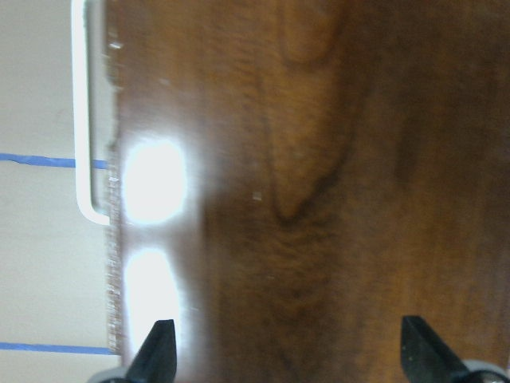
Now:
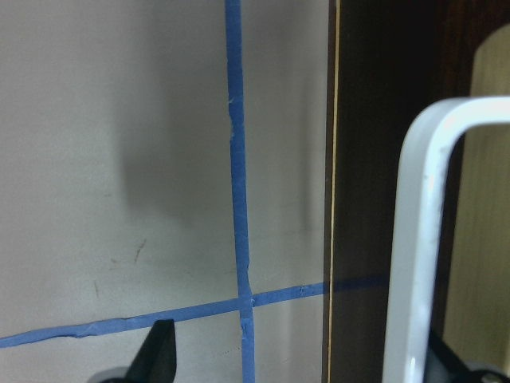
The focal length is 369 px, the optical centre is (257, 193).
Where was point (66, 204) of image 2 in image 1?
[17, 79]
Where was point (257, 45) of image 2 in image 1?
out of view
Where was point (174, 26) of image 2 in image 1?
out of view
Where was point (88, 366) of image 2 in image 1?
[20, 184]
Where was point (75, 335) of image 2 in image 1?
[15, 162]
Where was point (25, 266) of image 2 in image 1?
out of view
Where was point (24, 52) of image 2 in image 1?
out of view
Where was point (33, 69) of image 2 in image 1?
out of view
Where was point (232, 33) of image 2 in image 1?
out of view
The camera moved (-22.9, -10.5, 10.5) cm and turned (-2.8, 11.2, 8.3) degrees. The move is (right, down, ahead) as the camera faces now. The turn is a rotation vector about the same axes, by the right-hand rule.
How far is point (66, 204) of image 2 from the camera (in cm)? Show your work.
In image 1: (17, 79)
Lens distortion: small
Corrected for the turn = (17, 79) rotated by (2.8, -11.2, -8.3) degrees = (-127, 86)
Parallax in x = -127 - 66 = -193 px
Pixels from centre = -127 - 257 = -384 px
Depth = (focal length * move right - pixels from centre * move ahead) / parallax = (369 * (-22.9) - (-384) * 10.5) / (-193) = (-8450.1 - (-4032)) / (-193) = -4418.1 / (-193) = 22.9 cm
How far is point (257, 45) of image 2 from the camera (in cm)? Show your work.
In image 1: out of view, so can't triangulate
Estimated depth: about 23.8 cm
